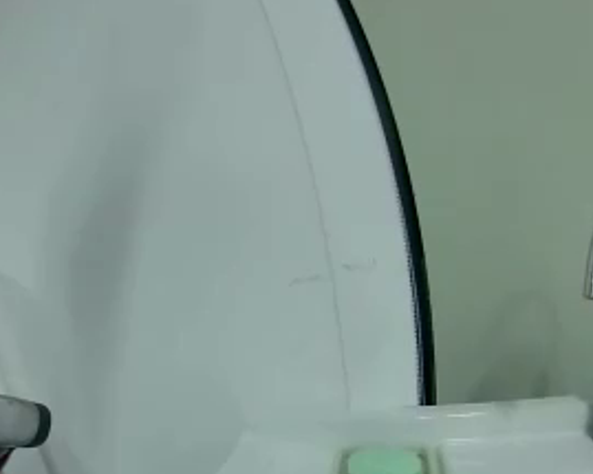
How far is the surface at [210, 369] from where the picture was taken, in cm? Digits only. 49.8
nearer the camera? the surface at [455, 314] or the surface at [7, 243] surface at [455, 314]
The surface at [93, 424] is how far from the camera, in cm? Digits only. 57.2
Distance from the surface at [210, 358] to the surface at [472, 340], in cm? Digits only. 42.9
Camera distance of the surface at [131, 391], in cm? Digits only. 54.2
Need depth of the surface at [210, 358] from the camera. I need it in cm. Digits only. 49.8
Looking at this photo, what's the depth of the surface at [472, 340], in cm? Digits only. 51.8
